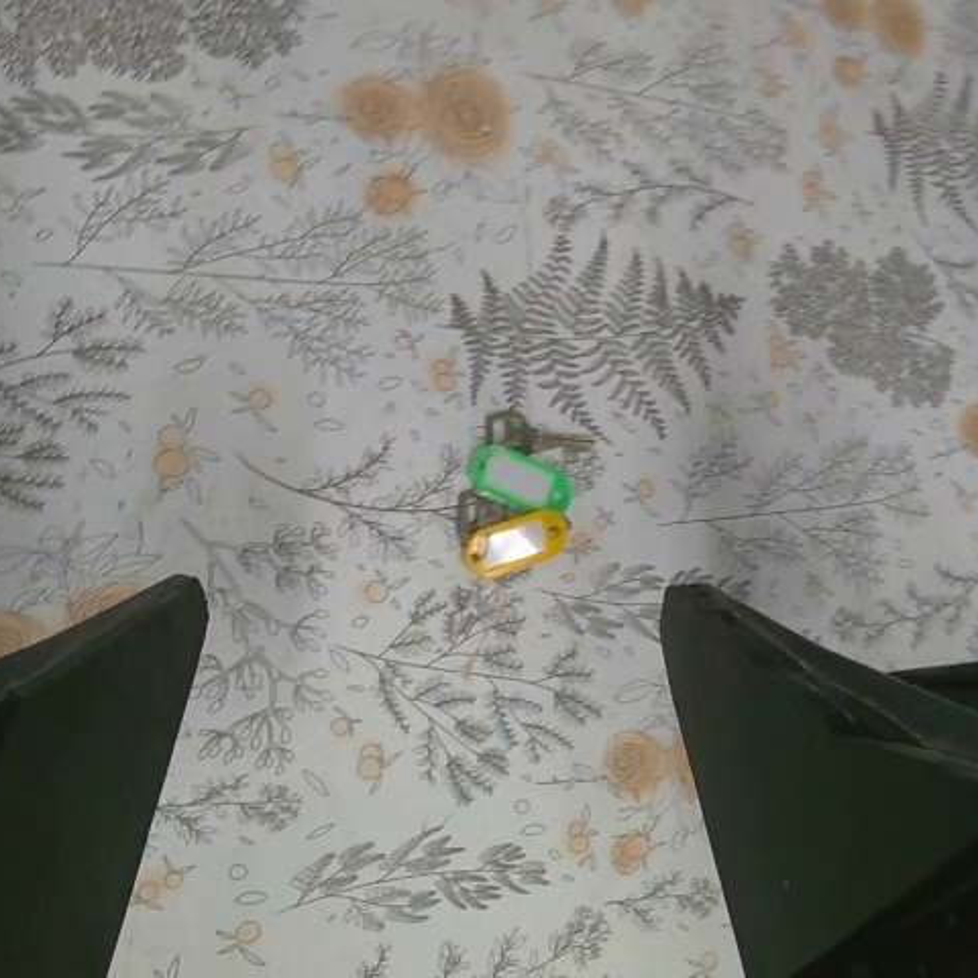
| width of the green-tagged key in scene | 0.9 inches. |
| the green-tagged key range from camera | 13.4 inches. |
